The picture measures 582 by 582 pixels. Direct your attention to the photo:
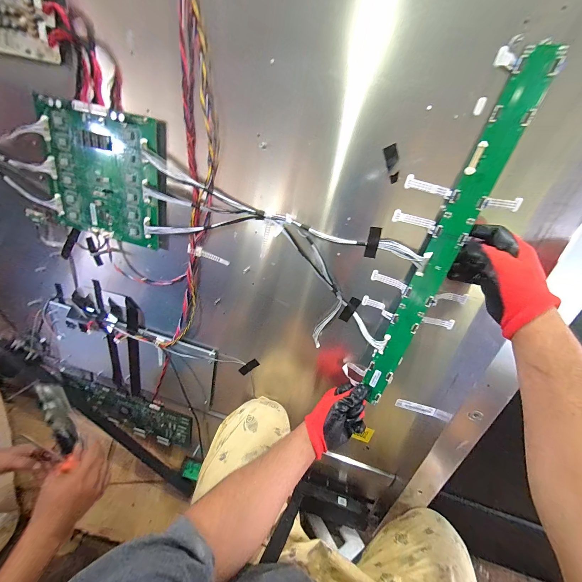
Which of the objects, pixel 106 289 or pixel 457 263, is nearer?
pixel 457 263

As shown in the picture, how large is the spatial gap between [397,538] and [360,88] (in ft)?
6.387

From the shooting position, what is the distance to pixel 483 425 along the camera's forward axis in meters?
0.443

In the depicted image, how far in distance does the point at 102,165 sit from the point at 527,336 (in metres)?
0.675

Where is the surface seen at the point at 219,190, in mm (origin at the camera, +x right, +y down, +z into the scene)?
(-129, -180, 466)

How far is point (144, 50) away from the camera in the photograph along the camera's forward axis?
0.403m

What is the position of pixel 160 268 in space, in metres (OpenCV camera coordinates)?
(-0.266, -0.047, 0.528)

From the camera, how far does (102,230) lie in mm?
503

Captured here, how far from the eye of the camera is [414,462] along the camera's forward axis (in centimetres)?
53.8

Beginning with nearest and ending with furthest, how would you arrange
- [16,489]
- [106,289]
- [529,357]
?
[529,357] < [106,289] < [16,489]

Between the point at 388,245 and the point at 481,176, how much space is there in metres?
0.142

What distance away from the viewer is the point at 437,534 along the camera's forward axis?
19.12 inches

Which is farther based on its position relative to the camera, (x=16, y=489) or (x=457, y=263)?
(x=16, y=489)

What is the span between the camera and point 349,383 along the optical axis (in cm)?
50.3

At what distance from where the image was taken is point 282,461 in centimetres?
41.8

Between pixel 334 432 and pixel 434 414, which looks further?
pixel 434 414

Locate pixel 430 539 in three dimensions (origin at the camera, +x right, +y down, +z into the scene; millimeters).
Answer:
(258, 460, 480)

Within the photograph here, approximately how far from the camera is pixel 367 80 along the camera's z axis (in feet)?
4.851

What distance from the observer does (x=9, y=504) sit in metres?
0.655

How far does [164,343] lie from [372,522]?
2.238ft

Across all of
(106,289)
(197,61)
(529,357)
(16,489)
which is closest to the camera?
(529,357)

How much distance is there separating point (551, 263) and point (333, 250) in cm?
57.9

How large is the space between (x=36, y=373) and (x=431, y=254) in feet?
3.235
